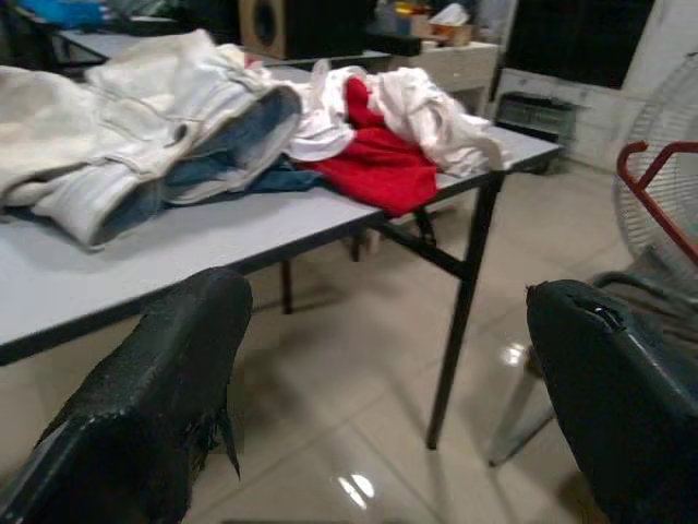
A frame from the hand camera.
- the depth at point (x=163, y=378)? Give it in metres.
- It's 0.061 metres away.
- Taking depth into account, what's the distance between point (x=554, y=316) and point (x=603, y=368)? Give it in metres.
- Somewhere around 0.017 metres.
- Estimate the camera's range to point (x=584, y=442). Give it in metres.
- Approximately 0.079 metres.
